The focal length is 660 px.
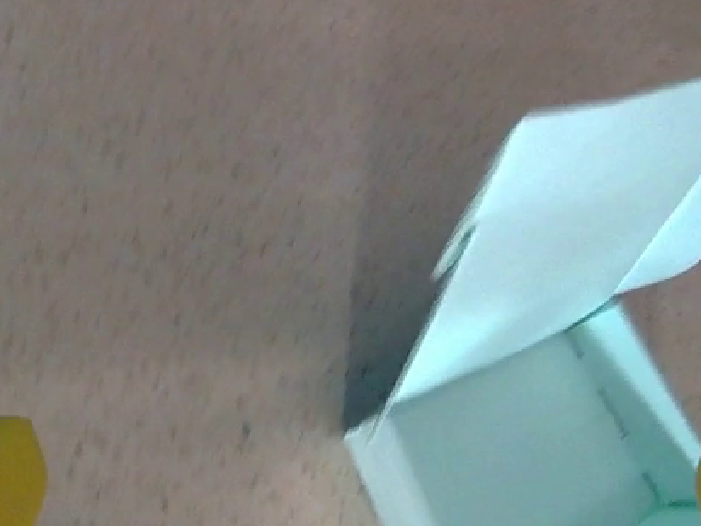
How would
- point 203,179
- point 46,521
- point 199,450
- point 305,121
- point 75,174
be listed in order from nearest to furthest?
point 46,521, point 199,450, point 75,174, point 203,179, point 305,121

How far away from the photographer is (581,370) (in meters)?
0.361

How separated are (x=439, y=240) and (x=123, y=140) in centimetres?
17.0

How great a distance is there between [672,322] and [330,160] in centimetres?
23.1

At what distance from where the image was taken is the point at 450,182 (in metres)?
0.379

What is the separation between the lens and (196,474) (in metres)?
0.268

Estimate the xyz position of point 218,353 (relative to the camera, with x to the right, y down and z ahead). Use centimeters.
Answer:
(-5.7, 3.8, 29.0)

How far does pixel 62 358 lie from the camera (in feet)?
0.872

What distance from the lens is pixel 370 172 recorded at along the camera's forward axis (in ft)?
1.181

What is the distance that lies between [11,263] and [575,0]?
445mm

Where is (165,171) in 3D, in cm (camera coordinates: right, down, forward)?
(-8.8, -4.4, 31.4)

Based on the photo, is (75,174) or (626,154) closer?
(626,154)

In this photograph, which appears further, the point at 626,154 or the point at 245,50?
the point at 245,50

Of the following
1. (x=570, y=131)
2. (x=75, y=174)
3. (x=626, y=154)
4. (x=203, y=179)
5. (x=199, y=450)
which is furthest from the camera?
(x=203, y=179)

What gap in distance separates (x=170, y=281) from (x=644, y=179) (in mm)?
198

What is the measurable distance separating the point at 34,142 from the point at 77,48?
0.192 feet

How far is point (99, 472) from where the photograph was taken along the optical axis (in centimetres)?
25.5

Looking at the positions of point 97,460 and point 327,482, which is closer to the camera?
point 97,460

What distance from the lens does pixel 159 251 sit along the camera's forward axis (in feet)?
0.977

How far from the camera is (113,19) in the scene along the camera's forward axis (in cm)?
33.6

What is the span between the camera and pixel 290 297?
313 millimetres

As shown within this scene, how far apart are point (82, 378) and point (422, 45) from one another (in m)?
0.284

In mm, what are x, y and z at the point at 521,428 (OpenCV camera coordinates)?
(84, 81, 332)
